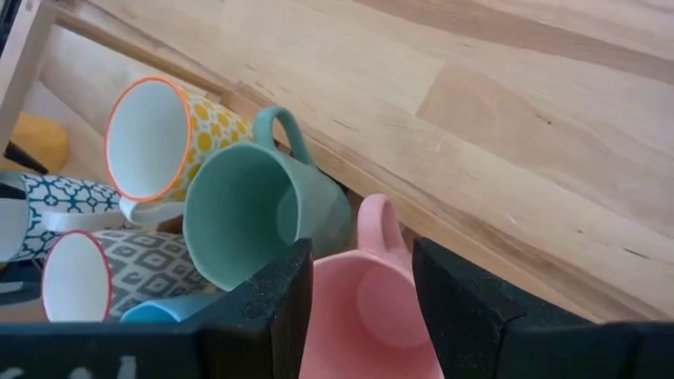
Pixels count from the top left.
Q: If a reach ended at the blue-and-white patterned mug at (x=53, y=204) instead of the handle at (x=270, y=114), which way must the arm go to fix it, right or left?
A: right
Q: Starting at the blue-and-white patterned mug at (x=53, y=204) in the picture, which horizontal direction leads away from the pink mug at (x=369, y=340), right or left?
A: left
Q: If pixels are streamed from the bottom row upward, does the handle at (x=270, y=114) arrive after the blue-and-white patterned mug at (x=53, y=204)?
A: yes
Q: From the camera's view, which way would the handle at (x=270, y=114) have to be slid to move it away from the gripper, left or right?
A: left
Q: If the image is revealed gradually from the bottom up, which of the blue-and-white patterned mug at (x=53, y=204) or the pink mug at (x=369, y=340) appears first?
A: the pink mug
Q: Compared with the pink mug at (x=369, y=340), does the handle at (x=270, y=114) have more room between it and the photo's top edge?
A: no
